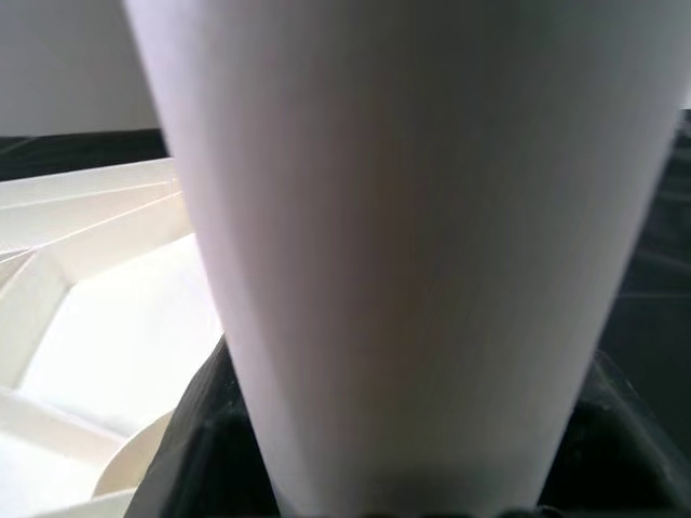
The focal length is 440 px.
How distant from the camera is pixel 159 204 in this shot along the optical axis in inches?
13.81

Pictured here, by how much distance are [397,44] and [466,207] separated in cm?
1.7

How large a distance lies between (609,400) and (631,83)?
0.043m

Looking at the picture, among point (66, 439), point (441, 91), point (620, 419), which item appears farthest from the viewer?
point (66, 439)

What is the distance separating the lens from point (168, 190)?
13.80 inches

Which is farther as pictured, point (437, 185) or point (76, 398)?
point (76, 398)

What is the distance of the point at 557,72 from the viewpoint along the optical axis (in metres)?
0.039

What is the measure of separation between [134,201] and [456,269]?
1.153 feet

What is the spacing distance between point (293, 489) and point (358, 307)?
3.2cm

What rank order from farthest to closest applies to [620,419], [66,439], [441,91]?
1. [66,439]
2. [620,419]
3. [441,91]

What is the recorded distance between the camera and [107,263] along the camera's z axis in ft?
1.110

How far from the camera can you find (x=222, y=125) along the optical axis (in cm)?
4.4

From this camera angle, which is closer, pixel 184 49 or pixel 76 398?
pixel 184 49

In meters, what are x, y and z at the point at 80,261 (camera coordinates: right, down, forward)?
(-0.202, 0.006, 0.332)

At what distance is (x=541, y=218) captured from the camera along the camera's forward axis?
45 millimetres

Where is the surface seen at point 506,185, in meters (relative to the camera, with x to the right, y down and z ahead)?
(0.016, -0.007, 0.043)

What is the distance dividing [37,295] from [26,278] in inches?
0.54

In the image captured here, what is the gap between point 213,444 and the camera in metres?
0.060

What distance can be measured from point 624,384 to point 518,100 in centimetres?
4.8

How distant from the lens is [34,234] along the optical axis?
341mm

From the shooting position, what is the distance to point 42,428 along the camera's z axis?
20.4 centimetres

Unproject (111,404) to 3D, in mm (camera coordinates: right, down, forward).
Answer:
(-119, 77, 222)
